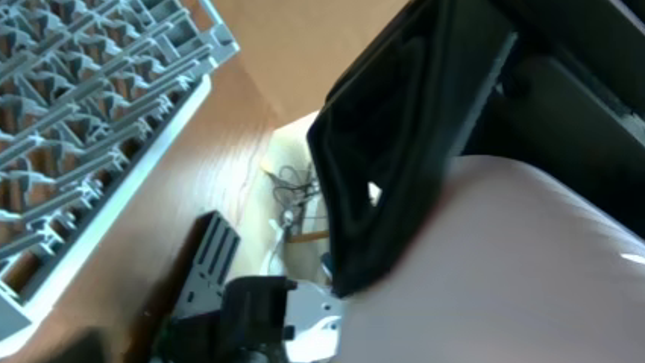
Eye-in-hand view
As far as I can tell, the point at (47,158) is 46.6 cm from the camera.
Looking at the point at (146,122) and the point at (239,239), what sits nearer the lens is the point at (146,122).
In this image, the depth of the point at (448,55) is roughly 11.1 cm.
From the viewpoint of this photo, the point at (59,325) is 43.0 cm away.
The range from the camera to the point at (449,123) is 10.6 cm.
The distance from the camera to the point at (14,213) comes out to 41.7 cm.
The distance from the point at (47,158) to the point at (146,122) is 15.1 cm.
